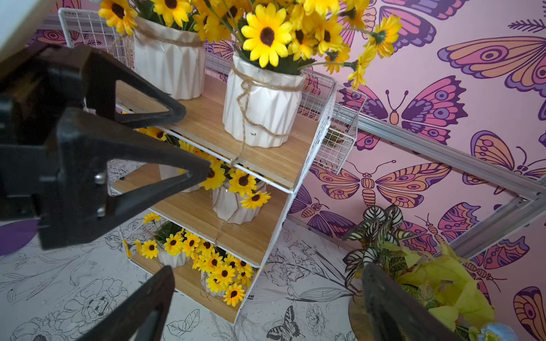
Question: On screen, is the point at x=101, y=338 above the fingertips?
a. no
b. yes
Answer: a. no

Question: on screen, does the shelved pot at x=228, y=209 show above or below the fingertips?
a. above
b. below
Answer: a. above

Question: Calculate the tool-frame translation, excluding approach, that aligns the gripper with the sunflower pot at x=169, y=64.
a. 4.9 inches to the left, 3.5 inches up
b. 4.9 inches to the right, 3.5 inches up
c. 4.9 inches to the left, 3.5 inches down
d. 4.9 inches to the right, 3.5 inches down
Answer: a. 4.9 inches to the left, 3.5 inches up

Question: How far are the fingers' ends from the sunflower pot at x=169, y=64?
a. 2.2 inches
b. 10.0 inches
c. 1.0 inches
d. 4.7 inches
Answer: b. 10.0 inches

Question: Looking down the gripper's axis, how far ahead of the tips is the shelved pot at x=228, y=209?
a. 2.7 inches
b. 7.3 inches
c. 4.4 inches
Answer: b. 7.3 inches

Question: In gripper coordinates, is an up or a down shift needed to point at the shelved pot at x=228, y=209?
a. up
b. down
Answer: b. down

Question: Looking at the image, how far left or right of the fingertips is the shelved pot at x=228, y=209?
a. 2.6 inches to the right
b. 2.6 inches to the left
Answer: b. 2.6 inches to the left

